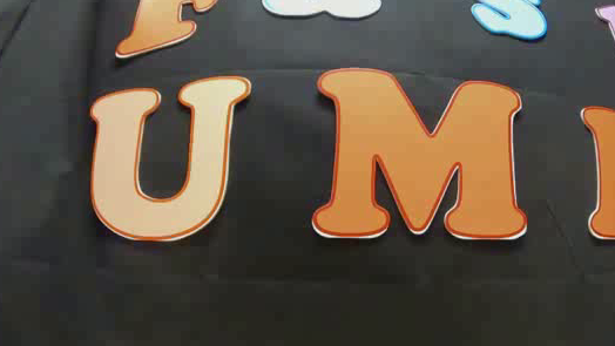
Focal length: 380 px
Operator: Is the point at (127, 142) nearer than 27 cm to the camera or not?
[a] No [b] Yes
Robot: a
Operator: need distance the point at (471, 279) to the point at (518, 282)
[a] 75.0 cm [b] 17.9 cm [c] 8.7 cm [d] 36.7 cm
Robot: c
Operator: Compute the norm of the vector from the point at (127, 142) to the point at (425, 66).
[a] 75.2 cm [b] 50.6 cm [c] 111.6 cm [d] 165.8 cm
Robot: b
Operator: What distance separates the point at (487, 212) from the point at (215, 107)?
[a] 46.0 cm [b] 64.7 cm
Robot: a
